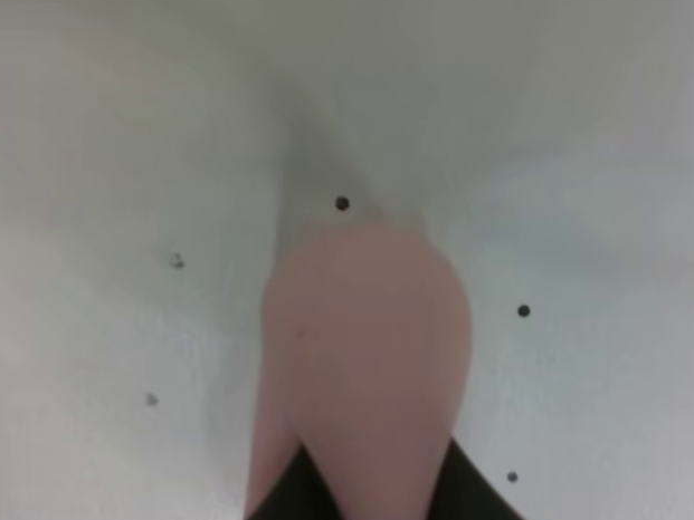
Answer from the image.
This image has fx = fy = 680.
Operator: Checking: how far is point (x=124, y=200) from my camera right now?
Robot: Around 5.2 inches
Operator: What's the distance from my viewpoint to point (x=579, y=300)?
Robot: Around 5.6 inches
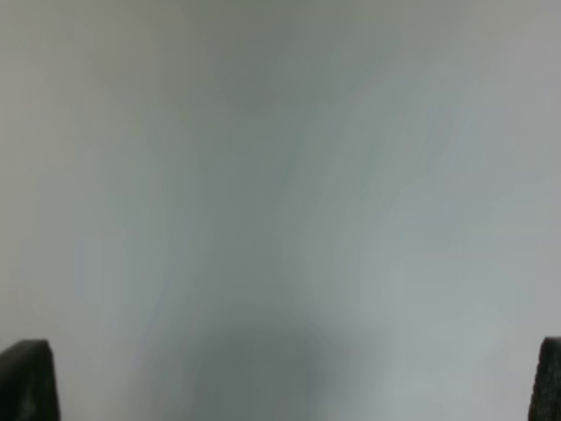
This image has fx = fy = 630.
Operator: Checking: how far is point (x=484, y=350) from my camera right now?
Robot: Around 12.6 inches
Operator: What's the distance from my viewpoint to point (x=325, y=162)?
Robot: Around 12.4 inches
